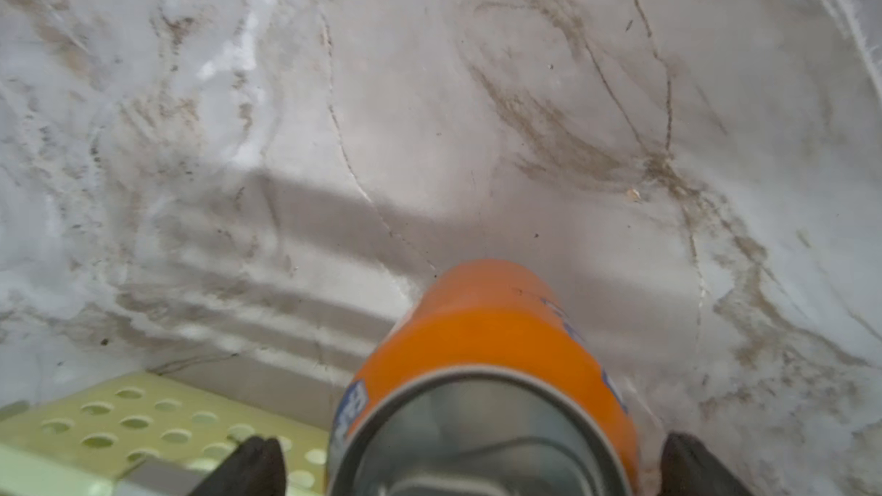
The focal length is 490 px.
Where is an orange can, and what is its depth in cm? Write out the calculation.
Position in the image: (484, 434)
Endpoints: (331, 440), (636, 440)
Apparent size = 636 − 331 = 305 px
Actual size ≈ 5.5 cm
Distance = focal length × actual size / apparent size = 490 × 5.5 / 305 = 8.8 cm
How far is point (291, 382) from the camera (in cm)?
20.0
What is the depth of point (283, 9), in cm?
20.7
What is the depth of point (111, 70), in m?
0.210
